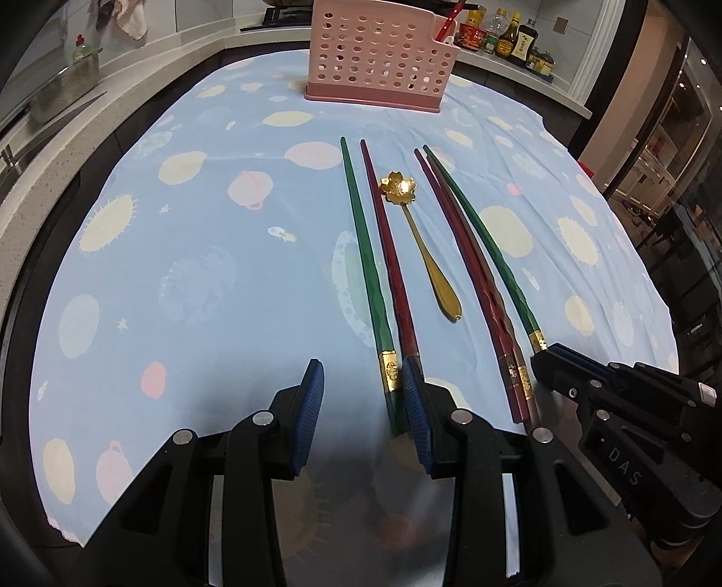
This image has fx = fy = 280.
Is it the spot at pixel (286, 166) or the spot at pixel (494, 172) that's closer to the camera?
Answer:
spot at pixel (286, 166)
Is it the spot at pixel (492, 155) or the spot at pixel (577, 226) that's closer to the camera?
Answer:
spot at pixel (577, 226)
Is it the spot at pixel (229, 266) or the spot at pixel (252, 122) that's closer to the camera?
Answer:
spot at pixel (229, 266)
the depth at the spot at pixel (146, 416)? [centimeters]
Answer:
9.8
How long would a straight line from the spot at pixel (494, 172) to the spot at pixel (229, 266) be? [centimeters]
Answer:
26.0
